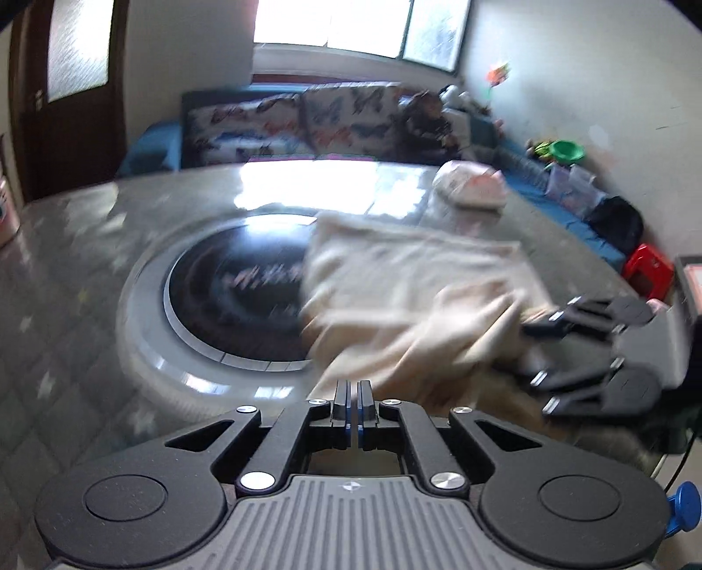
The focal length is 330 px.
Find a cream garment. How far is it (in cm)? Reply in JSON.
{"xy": [413, 281], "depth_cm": 32.6}
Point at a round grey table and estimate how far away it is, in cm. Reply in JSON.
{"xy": [79, 272], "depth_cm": 27.0}
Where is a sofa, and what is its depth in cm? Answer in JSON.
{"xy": [316, 123], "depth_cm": 163.7}
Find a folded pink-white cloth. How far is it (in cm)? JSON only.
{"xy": [474, 189], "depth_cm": 52.0}
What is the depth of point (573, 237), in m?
0.556
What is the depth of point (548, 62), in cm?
163.6
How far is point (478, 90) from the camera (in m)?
2.383
